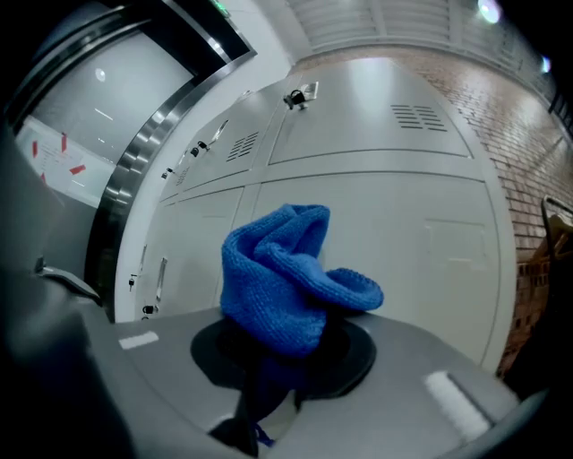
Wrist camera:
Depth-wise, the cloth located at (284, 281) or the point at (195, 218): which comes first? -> The cloth located at (284, 281) is in front.
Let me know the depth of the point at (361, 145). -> About 0.126 m from the camera.
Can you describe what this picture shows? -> A crumpled blue cloth is held at the gripper in front of pale metal cabinets with keys in their locks, with a brick-patterned surface off to the right.
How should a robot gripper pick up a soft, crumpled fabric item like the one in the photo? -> Pinch a raised fold
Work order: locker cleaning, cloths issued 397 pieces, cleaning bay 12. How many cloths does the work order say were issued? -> The work order says 397 pieces were issued.
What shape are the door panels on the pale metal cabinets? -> The cabinet door panels are rectangular, though the wide lens makes their edges look curved.
